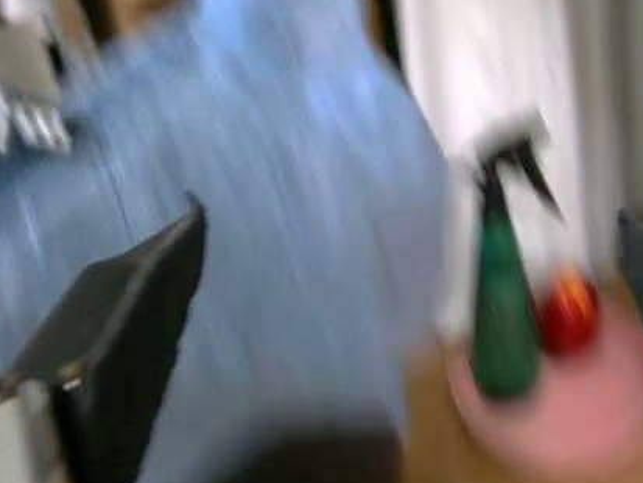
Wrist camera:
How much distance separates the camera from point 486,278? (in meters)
0.504 meters or so.
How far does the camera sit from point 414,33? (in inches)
Looks like 21.6 inches.
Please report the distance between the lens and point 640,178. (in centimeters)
Point 640,178 sits about 65.4 centimeters away.
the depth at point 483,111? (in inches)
Point 483,111 sits about 22.2 inches away.
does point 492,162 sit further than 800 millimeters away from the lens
no
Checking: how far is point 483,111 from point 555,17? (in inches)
Roughly 4.2 inches in a straight line.
